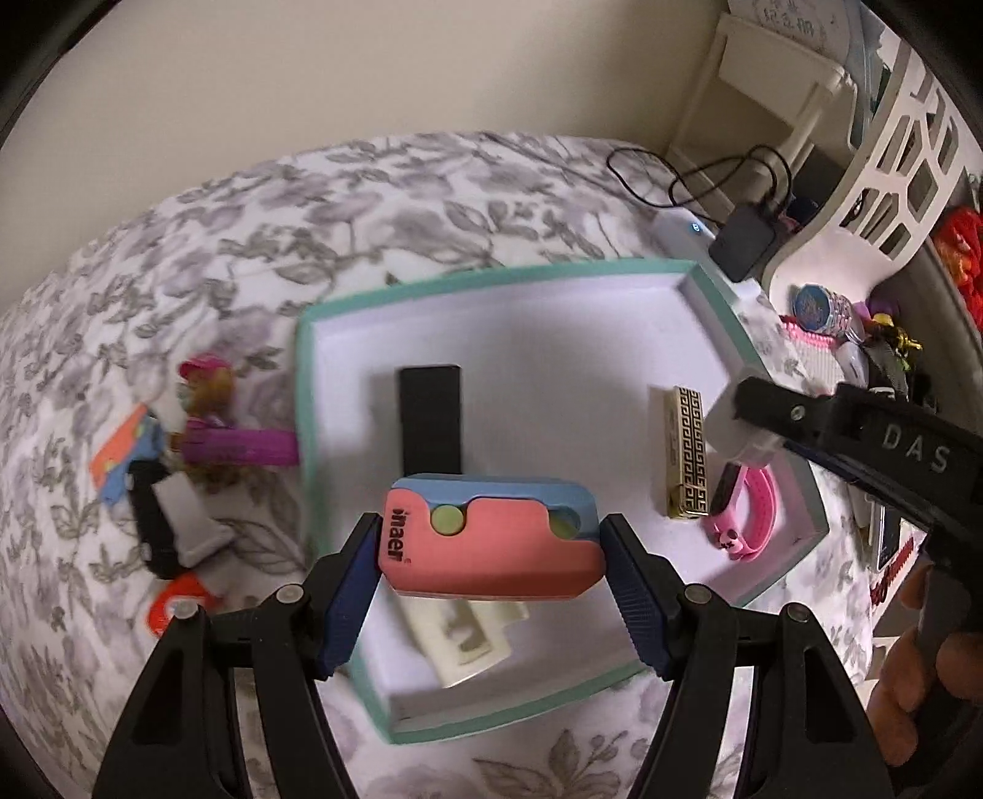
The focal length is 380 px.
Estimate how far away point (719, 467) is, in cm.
21.0
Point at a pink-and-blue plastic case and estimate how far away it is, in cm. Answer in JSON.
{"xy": [497, 546], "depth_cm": 10.5}
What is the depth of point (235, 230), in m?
0.258
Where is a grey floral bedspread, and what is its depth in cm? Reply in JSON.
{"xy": [184, 259], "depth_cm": 24.2}
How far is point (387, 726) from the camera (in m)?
0.119
